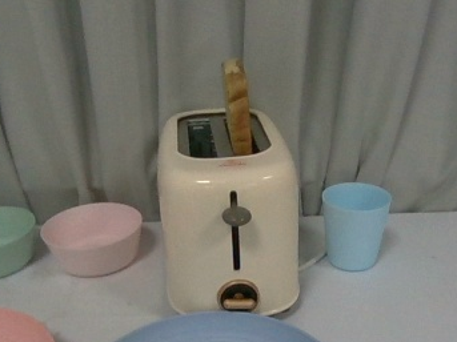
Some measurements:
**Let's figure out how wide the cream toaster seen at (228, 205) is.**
Approx. 12.9 cm

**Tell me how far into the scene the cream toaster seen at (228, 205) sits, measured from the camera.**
Approx. 46.3 cm

